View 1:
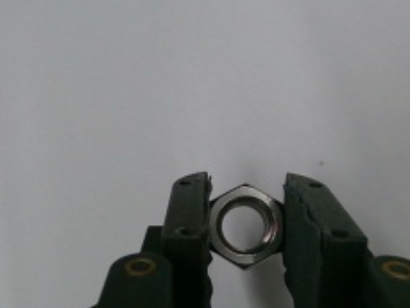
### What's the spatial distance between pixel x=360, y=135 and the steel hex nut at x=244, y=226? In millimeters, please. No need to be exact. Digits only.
52

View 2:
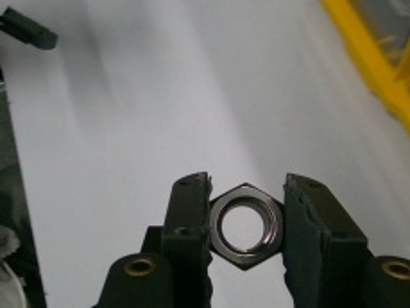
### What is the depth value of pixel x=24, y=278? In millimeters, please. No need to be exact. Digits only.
438

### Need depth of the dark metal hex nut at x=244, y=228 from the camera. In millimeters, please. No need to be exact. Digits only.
307

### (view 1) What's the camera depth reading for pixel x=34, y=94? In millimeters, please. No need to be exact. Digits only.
173

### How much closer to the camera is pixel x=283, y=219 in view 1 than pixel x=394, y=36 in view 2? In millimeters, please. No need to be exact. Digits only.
201

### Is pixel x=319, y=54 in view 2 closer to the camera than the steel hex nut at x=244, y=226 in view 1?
no

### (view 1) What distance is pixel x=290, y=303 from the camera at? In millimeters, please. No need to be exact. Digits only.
124

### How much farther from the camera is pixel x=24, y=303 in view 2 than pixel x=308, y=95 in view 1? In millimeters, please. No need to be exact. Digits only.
263

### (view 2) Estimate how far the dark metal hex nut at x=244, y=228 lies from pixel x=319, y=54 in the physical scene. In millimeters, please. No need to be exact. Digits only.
177

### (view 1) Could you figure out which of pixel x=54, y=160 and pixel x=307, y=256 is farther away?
pixel x=54, y=160

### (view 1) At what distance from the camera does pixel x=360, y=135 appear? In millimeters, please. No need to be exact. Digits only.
137

